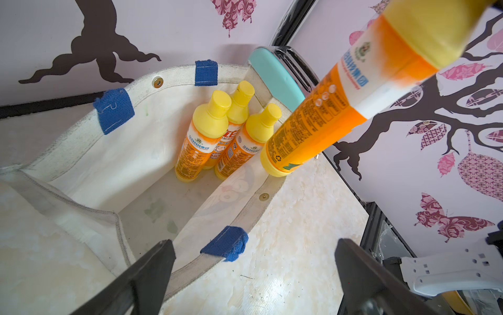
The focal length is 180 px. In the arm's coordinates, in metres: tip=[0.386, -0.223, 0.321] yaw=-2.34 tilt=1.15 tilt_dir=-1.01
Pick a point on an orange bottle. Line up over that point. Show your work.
Orange bottle: at (313, 128)
Spot straight below the gripper: (209, 264)
Error right in the picture ≈ 0.059 m
Error up in the picture ≈ 0.099 m
Picture right, in the arm's axes = (cos(yaw), sin(yaw)) = (cos(-2.34), sin(-2.34)) = (-0.696, -0.718)
Picture up, in the arm's axes = (-sin(yaw), cos(yaw)) = (0.718, -0.696)
Move = error right × picture right + error up × picture up = 0.059 × (-0.696, -0.718) + 0.099 × (0.718, -0.696) = (0.030, -0.111) m
New position = tip + move = (0.386, -0.223) + (0.030, -0.111) = (0.416, -0.334) m
Distance to move = √(0.030² + (-0.111)²) = 0.115 m
Lined up to begin with (within 0.02 m)? 0.115 ≥ 0.02, so no
